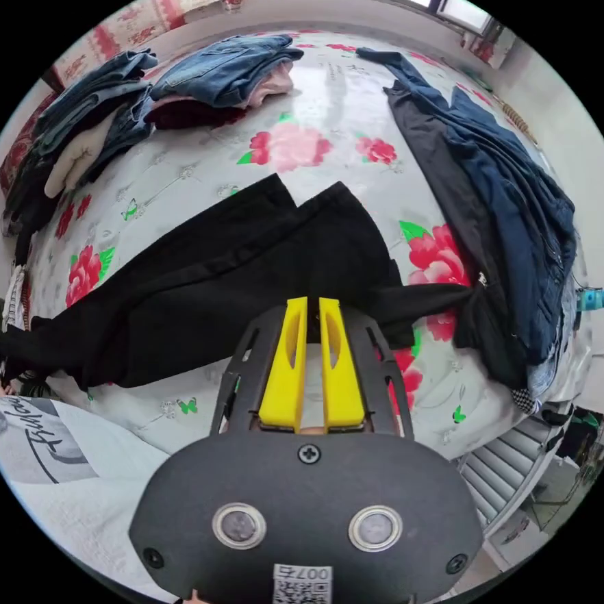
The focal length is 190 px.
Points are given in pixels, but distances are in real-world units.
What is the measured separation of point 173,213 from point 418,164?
504 millimetres

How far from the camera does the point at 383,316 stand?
0.252 m

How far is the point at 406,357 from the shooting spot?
27.8 centimetres

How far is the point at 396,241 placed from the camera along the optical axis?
29.0 cm

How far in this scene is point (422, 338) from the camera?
0.279m

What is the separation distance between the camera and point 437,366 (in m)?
0.276

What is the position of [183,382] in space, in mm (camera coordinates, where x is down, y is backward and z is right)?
(136, -273, -202)

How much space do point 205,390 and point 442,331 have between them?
16.28 inches

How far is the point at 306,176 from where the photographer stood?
0.980 feet

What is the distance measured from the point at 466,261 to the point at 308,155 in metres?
0.359

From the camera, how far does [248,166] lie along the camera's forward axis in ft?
0.988

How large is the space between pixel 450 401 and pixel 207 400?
44.1 cm

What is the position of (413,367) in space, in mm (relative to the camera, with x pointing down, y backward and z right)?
(108, -276, 186)

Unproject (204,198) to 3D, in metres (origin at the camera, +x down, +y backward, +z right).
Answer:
(-0.188, -0.295, -0.178)

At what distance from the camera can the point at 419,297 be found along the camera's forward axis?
0.263 m

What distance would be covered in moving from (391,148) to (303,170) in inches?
8.01

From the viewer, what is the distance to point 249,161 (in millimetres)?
302
